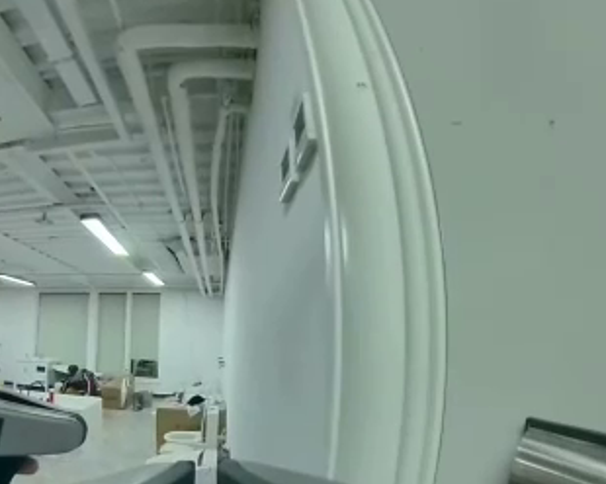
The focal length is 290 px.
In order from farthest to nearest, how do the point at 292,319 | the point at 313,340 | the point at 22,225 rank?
the point at 22,225
the point at 292,319
the point at 313,340

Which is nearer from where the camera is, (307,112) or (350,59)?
(350,59)

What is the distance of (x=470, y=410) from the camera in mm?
140

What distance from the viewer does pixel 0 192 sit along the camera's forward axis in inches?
68.22

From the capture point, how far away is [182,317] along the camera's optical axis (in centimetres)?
330.4

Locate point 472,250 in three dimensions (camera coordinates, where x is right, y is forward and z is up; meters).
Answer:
(0.092, 0.163, -0.002)

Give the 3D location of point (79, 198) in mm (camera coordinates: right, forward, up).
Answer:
(-1954, 2211, 509)

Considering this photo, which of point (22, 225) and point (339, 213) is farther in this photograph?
point (22, 225)

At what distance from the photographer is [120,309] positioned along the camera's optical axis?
3190mm

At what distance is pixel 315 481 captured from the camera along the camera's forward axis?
75 millimetres

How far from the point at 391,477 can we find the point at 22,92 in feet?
6.187

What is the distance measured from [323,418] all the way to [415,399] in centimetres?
18.0

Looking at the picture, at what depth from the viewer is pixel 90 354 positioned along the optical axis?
2.897 meters

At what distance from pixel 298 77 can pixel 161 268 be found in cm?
313.2

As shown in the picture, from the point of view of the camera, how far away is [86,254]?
9.166 feet

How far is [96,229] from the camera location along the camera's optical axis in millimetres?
2331

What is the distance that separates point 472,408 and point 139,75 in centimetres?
139.6

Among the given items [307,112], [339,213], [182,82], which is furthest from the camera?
[182,82]

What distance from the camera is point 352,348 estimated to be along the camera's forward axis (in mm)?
231

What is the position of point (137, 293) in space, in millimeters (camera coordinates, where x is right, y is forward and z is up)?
(-2079, 3322, -599)

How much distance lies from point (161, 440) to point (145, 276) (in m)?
1.955

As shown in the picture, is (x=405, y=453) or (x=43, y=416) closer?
(x=43, y=416)

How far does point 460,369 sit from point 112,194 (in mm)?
2696
